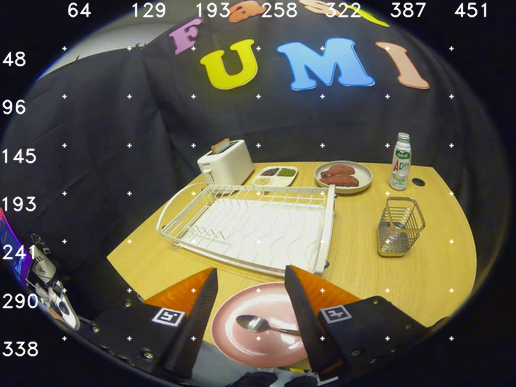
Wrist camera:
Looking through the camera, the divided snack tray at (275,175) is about 25.9 in away.
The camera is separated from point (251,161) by 29.0 in.
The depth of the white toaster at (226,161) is 22.8 in.
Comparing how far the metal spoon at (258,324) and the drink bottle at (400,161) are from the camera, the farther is the drink bottle.
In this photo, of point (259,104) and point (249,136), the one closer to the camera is point (259,104).
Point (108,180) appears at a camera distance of 27.4 in.
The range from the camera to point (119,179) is 29.6 in.
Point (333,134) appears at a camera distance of 25.4 in.
